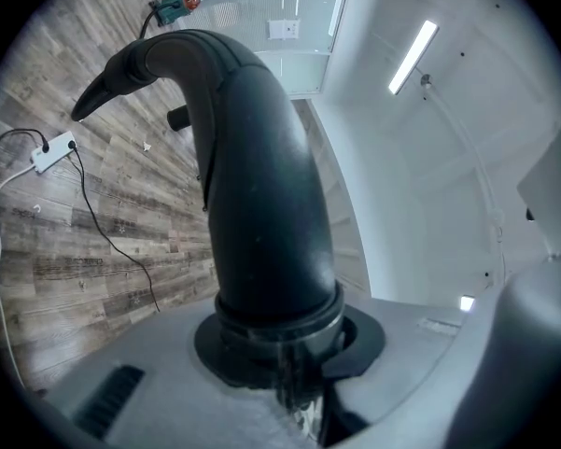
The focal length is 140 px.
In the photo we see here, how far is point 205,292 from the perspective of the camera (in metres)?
1.250

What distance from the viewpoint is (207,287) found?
131.2cm

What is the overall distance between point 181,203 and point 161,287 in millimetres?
753

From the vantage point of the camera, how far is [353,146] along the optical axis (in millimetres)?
2441

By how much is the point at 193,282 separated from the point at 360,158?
3.280 metres

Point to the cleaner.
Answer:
(174, 6)

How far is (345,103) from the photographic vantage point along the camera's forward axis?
8.366 feet

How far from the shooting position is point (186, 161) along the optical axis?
1282mm

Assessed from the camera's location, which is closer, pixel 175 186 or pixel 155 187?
pixel 155 187

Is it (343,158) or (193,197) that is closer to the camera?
(193,197)

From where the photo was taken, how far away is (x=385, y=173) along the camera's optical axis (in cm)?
237.0

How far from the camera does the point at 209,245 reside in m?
1.568

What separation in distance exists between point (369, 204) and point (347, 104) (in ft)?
8.385

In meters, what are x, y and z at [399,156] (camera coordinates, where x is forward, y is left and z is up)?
(2.325, -2.613, 1.467)

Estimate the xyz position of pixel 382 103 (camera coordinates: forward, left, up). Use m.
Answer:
(2.105, -2.291, 2.706)

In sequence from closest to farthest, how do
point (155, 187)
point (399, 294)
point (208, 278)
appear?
point (155, 187) → point (208, 278) → point (399, 294)

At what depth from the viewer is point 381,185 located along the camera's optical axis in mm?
2358

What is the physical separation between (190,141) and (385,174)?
336.2 centimetres
